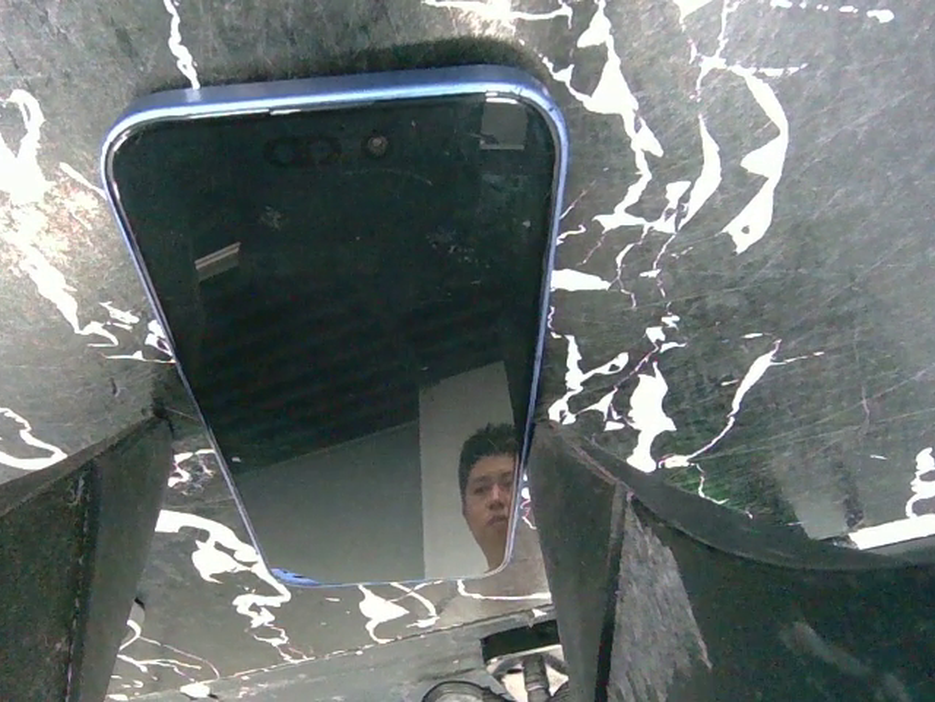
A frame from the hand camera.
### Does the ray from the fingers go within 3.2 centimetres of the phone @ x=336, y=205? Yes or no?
No.

